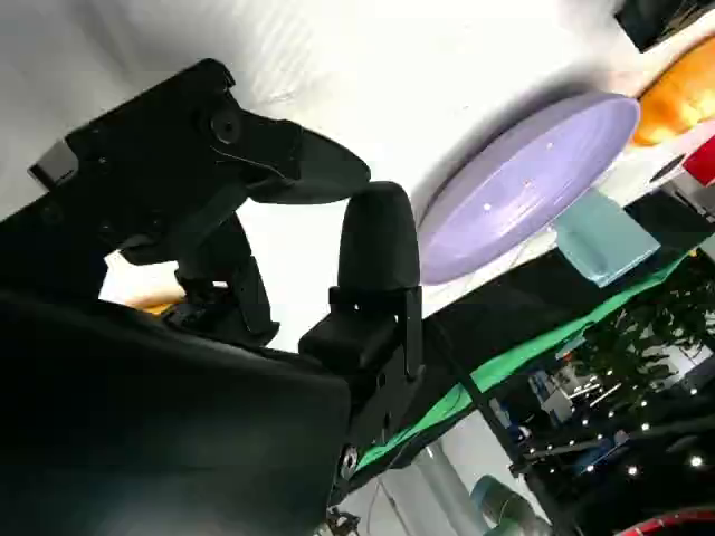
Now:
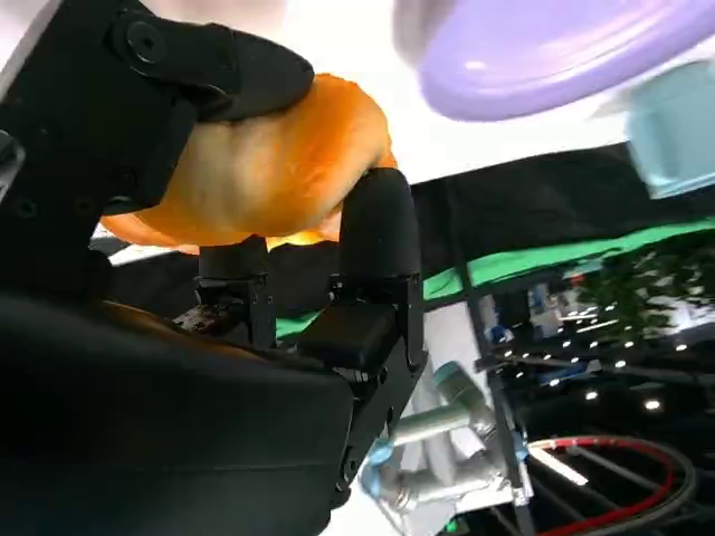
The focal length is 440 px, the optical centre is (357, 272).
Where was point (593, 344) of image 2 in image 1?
[610, 414]
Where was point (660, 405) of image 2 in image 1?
[704, 459]
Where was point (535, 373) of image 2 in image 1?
[567, 463]
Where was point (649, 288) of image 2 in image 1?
[636, 343]
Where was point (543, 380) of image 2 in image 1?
[578, 468]
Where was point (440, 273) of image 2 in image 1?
[450, 390]
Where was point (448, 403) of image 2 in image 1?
[497, 524]
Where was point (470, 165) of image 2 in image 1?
[451, 299]
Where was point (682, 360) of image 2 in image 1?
[701, 404]
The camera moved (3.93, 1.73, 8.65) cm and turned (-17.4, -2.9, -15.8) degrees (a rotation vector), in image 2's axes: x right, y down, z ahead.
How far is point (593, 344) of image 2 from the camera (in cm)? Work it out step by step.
In image 1: (610, 414)
Lens distortion: small
With the camera's turn undone = (610, 414) rotated by (17.4, 2.9, 15.8) degrees = (592, 342)
Shift in y = 342 − 344 = -2 px, too small to triangulate
Estimated depth ≈ 510.2 cm
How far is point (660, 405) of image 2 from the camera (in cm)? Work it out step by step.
In image 1: (704, 459)
Lens distortion: small
With the camera's turn undone = (704, 459) rotated by (17.4, 2.9, 15.8) degrees = (659, 402)
Shift in y = 402 − 405 = -3 px, too small to triangulate
Estimated depth ≈ 462.3 cm
